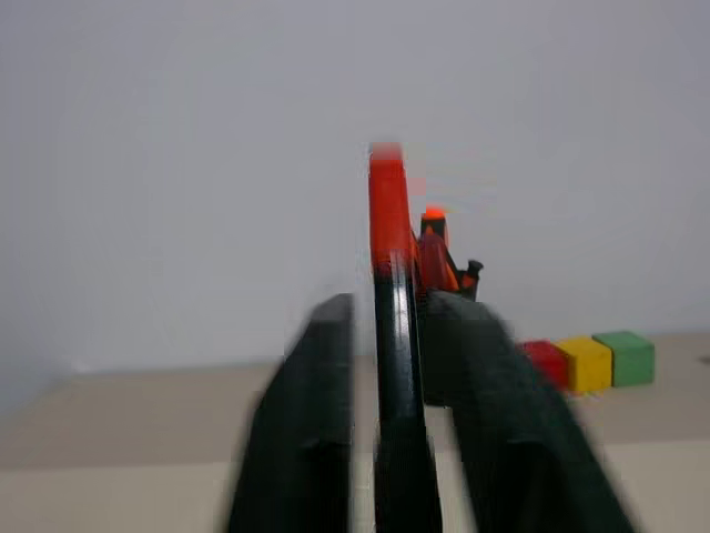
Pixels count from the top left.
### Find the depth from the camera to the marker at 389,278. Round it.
10 cm

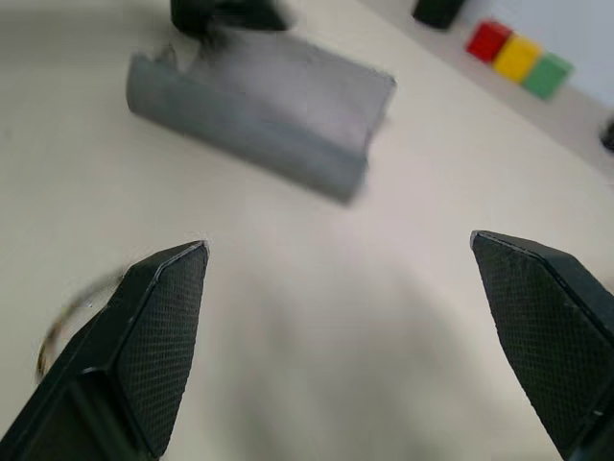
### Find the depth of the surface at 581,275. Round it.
7 cm

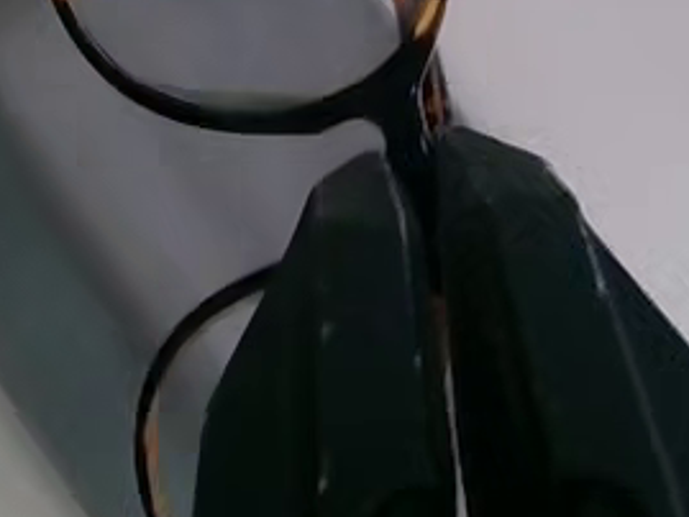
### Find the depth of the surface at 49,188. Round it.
22 cm

